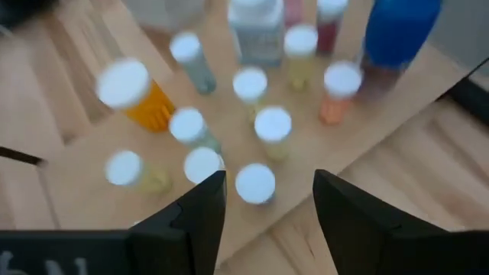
Project the fingertip-to-wide white cap at pixel (255, 178) vector onto the approach axis: how long is it? Use a full sentence.
To be level with the wide white cap at pixel (255, 178), the gripper must still advance 5.4 cm.
Project the fingertip-to-small white-capped bottle at pixel (250, 82) vector onto the approach axis: how long is it? Use a full sentence.
To be level with the small white-capped bottle at pixel (250, 82), the gripper must still advance 9.9 cm.
Operator question: how far should I jog the arm left/right and up/down to center on the small white-capped bottle at pixel (250, 82)? Use a full sentence.
The horizontal and vertical correction to target the small white-capped bottle at pixel (250, 82) is 0.8 cm to the left and 3.0 cm up.
So if I just push forward from here, do I pass within 5 cm of the wide white cap at pixel (255, 178)?
yes
